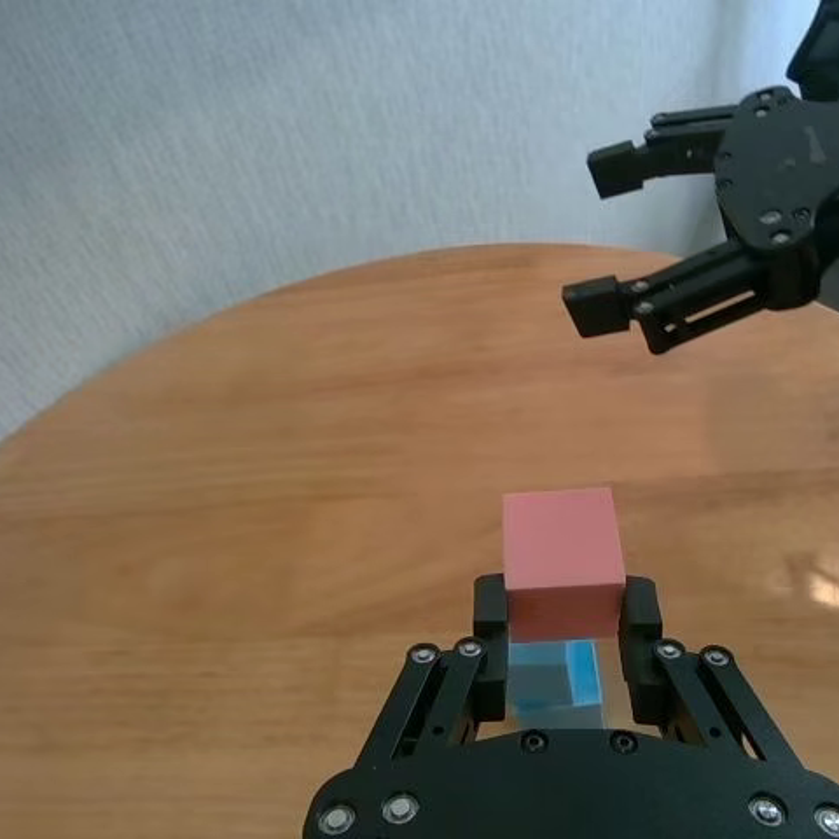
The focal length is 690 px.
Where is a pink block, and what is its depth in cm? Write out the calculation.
Pixel: (561, 551)
Edges: (559, 492), (568, 637)
Span in the image = √((568 - 559)² + (637 - 492)²) = 145 px
True span ≈ 3.9 cm
Distance from the camera = focal length · true span / span in the image = 690 · 3.9 / 145 = 18.6 cm
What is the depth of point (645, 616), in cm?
16.4
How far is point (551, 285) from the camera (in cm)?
45.2
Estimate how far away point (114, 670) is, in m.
0.295
